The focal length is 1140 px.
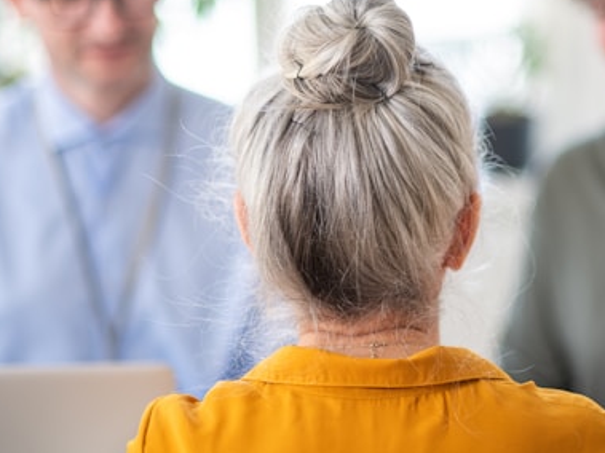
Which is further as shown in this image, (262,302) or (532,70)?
(532,70)

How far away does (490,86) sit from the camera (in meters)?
3.63

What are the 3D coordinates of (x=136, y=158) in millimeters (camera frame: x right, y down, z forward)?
(-269, -110, 1871)

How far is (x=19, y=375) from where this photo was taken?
1201 millimetres

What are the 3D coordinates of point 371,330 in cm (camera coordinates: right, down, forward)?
(6, 9, 103)

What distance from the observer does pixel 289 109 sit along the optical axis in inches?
39.6

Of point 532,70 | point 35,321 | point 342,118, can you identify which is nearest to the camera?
point 342,118

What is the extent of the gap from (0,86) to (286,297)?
88.0 inches

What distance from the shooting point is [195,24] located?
10.9ft

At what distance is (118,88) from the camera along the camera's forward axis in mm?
1863

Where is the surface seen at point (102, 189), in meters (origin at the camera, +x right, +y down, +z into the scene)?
(-0.32, -0.06, 1.88)

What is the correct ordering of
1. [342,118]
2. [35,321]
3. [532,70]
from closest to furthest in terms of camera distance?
[342,118]
[35,321]
[532,70]

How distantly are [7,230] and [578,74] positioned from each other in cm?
223

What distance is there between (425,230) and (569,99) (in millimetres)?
2786

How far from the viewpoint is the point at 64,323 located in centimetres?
181

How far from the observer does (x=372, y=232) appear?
980mm

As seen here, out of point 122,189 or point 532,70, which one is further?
point 532,70

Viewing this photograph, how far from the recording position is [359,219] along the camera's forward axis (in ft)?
3.20

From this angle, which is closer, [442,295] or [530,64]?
[442,295]

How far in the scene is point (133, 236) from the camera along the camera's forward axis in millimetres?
1836

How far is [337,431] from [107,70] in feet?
3.29

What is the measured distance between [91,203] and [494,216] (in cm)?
86

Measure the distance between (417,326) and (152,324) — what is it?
803 millimetres
